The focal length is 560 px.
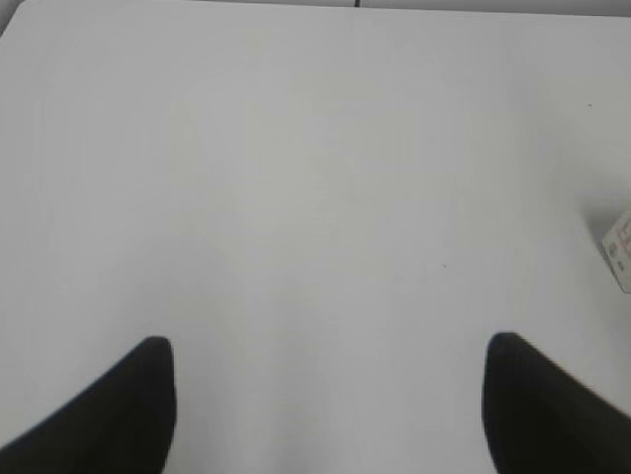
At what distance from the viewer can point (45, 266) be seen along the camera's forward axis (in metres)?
0.42

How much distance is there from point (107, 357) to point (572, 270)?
1.161ft

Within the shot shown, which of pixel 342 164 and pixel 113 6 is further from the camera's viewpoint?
pixel 113 6

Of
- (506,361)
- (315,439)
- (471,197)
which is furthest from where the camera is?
(471,197)

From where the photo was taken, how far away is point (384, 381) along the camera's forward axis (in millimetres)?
382

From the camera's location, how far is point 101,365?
376 mm

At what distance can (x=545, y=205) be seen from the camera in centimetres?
49.7

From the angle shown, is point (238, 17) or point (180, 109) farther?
point (238, 17)

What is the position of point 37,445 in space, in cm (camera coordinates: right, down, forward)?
(-3.7, 2.8, 7.8)

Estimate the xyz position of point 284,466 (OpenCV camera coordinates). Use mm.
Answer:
(-18, 136, 344)

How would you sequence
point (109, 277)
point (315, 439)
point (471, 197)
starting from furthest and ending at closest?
point (471, 197)
point (109, 277)
point (315, 439)

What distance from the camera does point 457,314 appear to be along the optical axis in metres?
0.42

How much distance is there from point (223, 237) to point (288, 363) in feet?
0.39

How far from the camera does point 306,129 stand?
0.54 metres

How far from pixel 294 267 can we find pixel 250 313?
0.172 feet

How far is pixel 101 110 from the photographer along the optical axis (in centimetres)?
54.0

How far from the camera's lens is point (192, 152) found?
1.678 ft

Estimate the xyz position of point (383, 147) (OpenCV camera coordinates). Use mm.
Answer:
(64, -86, 532)

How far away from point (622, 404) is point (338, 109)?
0.35 metres

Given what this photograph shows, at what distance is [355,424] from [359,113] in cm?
31.4

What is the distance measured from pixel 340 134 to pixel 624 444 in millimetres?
480

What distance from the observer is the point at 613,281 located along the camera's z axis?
0.45 meters
